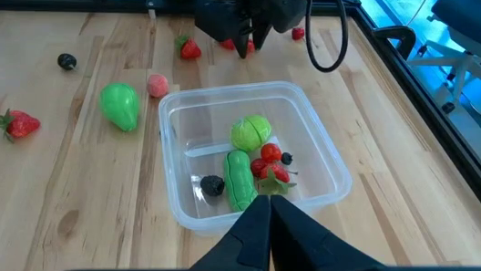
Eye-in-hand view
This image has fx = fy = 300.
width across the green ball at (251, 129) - 0.051 m
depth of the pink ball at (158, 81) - 0.416 m
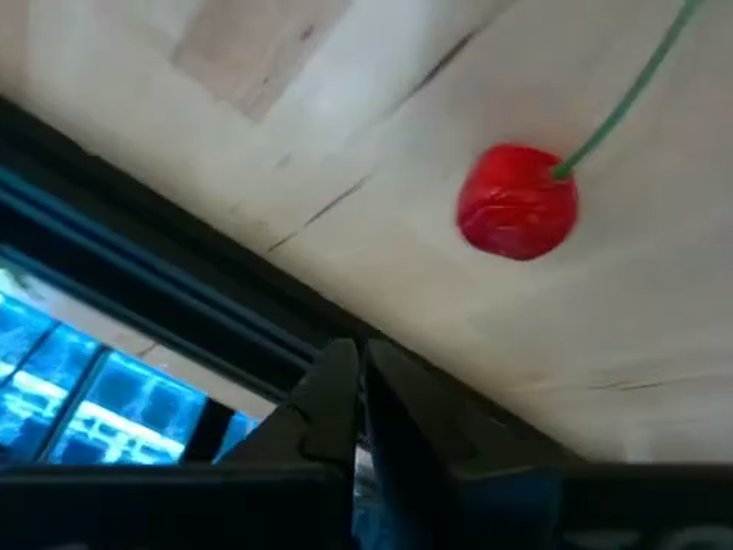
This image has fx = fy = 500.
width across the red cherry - 0.022 m
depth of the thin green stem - 0.095 m
